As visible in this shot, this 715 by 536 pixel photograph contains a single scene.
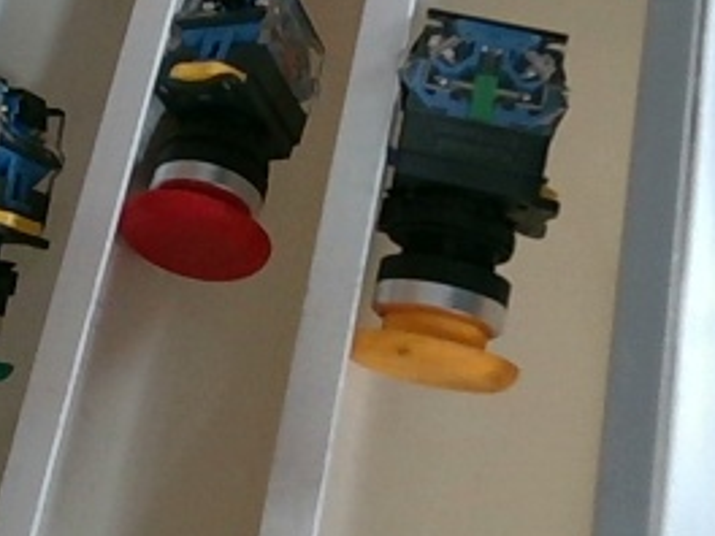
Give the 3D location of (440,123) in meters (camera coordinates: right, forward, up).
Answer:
(0.017, 0.225, 0.031)

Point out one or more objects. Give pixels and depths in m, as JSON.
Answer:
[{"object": "button", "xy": [440, 345], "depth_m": 0.220}, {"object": "white drawer lip", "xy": [694, 115], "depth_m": 0.198}]

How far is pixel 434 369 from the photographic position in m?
0.220

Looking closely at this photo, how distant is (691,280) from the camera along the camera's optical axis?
19.0 cm

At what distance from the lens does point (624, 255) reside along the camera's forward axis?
0.193 metres

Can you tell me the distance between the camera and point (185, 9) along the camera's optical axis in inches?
10.89

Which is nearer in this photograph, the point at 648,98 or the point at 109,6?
the point at 648,98

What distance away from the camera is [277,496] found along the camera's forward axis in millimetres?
207

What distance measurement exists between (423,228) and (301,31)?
3.21 inches

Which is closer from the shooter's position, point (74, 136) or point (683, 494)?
point (683, 494)

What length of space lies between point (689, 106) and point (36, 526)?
0.526 feet

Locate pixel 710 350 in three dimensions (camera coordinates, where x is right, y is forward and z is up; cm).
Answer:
(7.5, 22.6, -1.7)

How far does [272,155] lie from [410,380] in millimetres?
75

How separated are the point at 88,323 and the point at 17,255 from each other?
5.3 centimetres

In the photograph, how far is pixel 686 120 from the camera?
0.647ft

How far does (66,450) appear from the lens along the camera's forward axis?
0.238m

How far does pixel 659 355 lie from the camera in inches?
7.25

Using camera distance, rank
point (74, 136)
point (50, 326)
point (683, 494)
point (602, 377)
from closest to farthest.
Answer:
point (683, 494) → point (602, 377) → point (50, 326) → point (74, 136)
